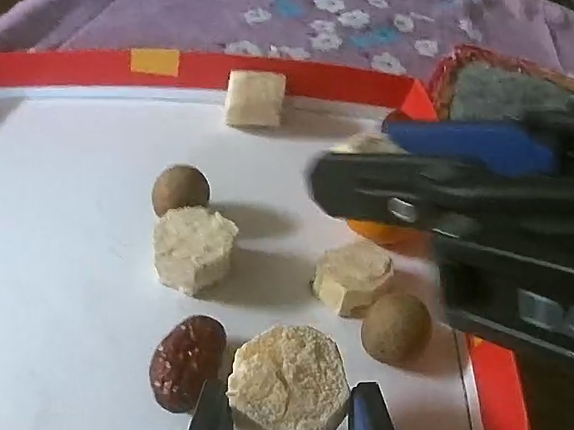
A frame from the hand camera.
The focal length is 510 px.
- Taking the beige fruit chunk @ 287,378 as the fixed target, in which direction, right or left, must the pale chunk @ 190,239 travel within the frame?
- right
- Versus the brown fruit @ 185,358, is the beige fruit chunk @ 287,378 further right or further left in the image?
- right
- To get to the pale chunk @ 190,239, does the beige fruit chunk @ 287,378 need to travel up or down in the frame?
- up
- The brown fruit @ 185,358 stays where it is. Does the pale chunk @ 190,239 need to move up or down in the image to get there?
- down
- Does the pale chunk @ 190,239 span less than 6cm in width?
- yep
